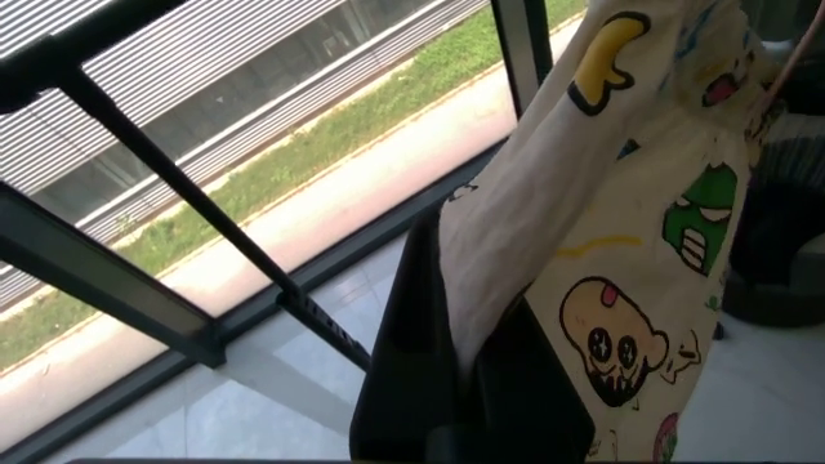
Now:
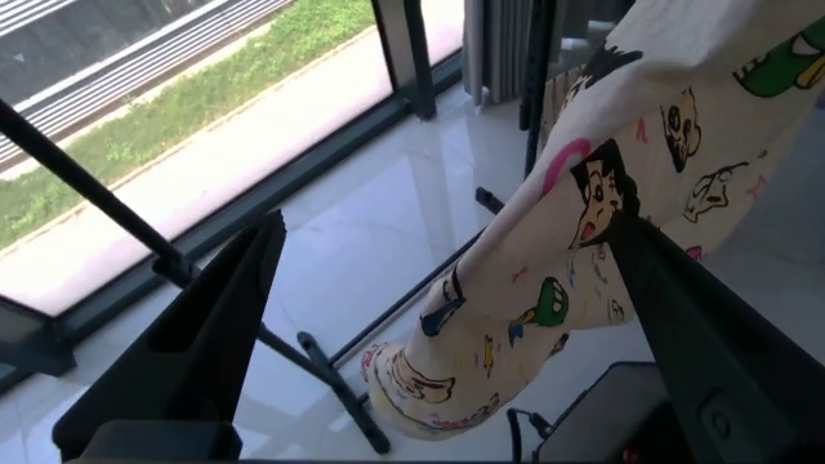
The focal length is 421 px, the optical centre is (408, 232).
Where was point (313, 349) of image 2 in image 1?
hidden
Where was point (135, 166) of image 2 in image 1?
[292, 187]
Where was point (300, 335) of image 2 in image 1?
hidden
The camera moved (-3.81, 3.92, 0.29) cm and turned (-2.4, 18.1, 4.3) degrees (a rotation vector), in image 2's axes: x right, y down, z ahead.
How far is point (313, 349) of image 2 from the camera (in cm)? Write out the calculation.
Match in image 1: hidden, so can't triangulate
Depth by eye ≈ 92.4 cm
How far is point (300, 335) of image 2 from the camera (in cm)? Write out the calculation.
Match in image 1: hidden, so can't triangulate
Depth by eye ≈ 94.5 cm
